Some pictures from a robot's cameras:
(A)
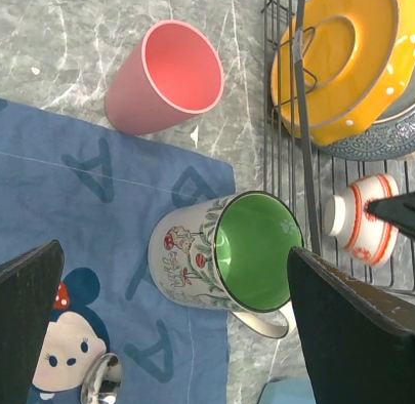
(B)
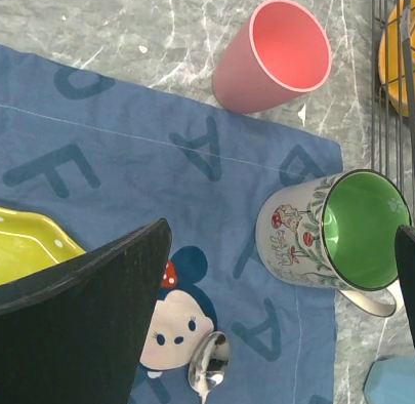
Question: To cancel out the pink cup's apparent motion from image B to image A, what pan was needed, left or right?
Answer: left

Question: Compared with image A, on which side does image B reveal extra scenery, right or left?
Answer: left

